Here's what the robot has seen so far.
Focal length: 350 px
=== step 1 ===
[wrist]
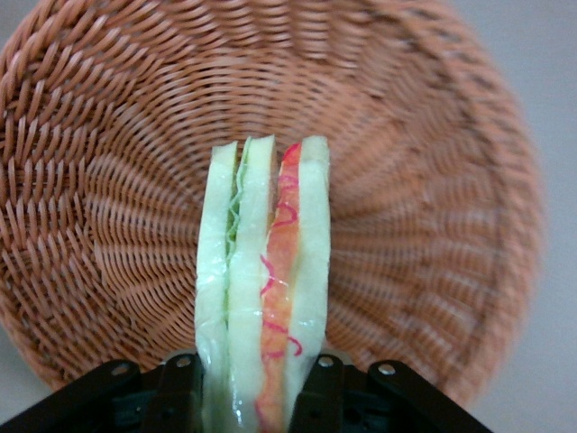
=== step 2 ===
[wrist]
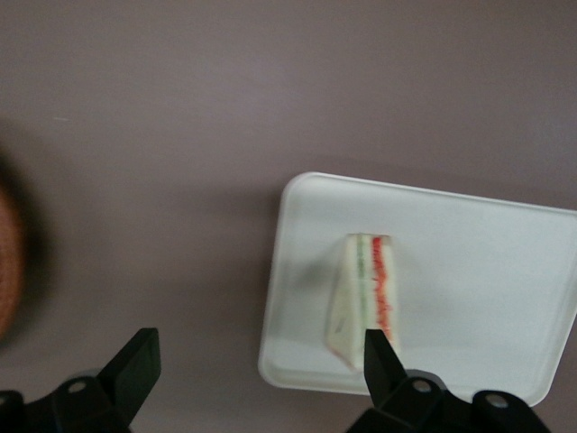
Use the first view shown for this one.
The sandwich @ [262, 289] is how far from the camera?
The estimated depth of the sandwich @ [262, 289] from the camera is 4.8 inches.

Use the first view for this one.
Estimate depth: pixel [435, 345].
The camera sees pixel [435, 345] at a depth of 7.9 inches.

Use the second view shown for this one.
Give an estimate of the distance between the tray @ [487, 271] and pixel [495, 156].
The direct distance between the tray @ [487, 271] and pixel [495, 156] works out to 5.3 inches.

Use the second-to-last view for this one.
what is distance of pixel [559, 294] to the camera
Seen from the camera, pixel [559, 294] lies at a depth of 8.6 inches.

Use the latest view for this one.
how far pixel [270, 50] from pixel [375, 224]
Pixel [375, 224] lies at a distance from pixel [270, 50] of about 8.5 inches.

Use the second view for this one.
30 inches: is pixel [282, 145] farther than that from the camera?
no

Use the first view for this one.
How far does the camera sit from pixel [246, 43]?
Along the camera's viewing axis, pixel [246, 43] is 7.4 inches out.

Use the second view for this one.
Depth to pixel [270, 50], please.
Measured from the camera, pixel [270, 50] is 13.9 inches away.

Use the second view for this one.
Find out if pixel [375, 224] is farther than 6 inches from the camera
yes

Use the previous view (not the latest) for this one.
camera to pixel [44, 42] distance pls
Seen from the camera, pixel [44, 42] lies at a depth of 6.4 inches.

